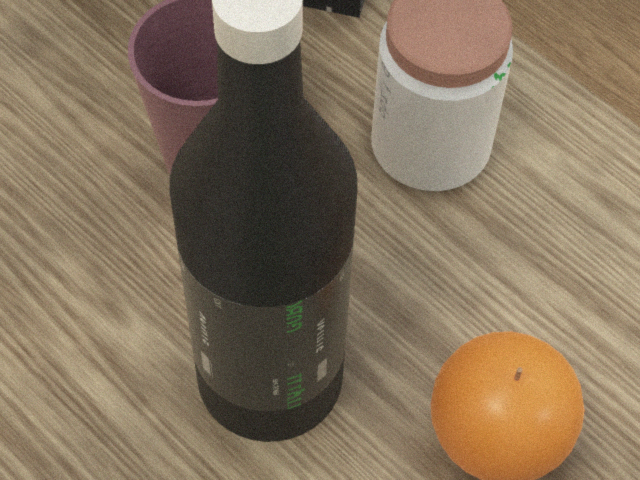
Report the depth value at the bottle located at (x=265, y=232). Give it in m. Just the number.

0.523

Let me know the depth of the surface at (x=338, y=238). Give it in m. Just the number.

0.545

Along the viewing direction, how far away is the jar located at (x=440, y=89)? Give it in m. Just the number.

0.688

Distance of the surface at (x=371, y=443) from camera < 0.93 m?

yes

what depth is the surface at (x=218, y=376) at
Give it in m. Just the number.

0.643

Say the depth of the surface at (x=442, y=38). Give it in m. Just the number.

0.683

